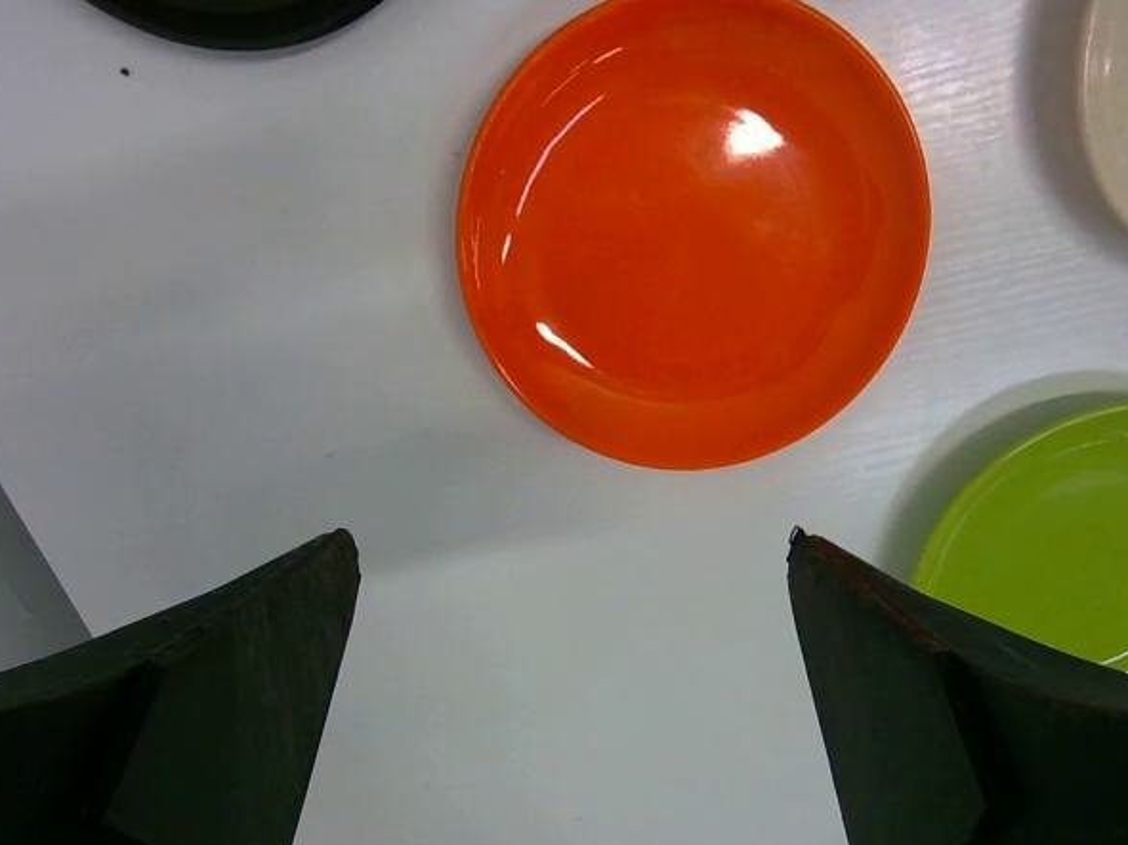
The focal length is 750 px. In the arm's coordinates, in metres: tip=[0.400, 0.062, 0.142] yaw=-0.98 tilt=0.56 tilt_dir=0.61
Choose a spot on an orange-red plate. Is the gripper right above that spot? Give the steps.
Orange-red plate: at (693, 210)
Going straight down, the gripper lands at: (588, 404)
Gap right in the image ≈ 0.036 m
Gap up in the image ≈ 0.064 m
Image right, in the arm's axes = (cos(yaw), sin(yaw)) = (cos(-0.98), sin(-0.98)) = (0.557, -0.830)
Image up, in the arm's axes = (-sin(yaw), cos(yaw)) = (0.830, 0.557)
Move = gap right * image right + gap up * image up = 0.036 * (0.557, -0.830) + 0.064 * (0.830, 0.557) = (0.073, 0.006) m
Target = tip + move = (0.400, 0.062) + (0.073, 0.006) = (0.473, 0.068) m
Length of the move = sqrt(0.073^2 + 0.006^2) = 0.073 m
Lined up (within 0.02 m)? 0.073 >= 0.02, so no
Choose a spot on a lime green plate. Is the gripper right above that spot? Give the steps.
Lime green plate: at (1075, 544)
Going straight down, the gripper lands at: (588, 404)
Gap right in the image ≈ 0.191 m
Gap up in the image ≈ -0.061 m
Image right, in the arm's axes = (cos(yaw), sin(yaw)) = (cos(-0.98), sin(-0.98)) = (0.557, -0.830)
Image up, in the arm's axes = (-sin(yaw), cos(yaw)) = (0.830, 0.557)
Move = gap right * image right + gap up * image up = 0.191 * (0.557, -0.830) + (-0.061) * (0.830, 0.557) = (0.056, -0.193) m
Target = tip + move = (0.400, 0.062) + (0.056, -0.193) = (0.456, -0.131) m
Length of the move = sqrt(0.056^2 + (-0.193)^2) = 0.201 m
Lined up (within 0.02 m)? 0.201 >= 0.02, so no
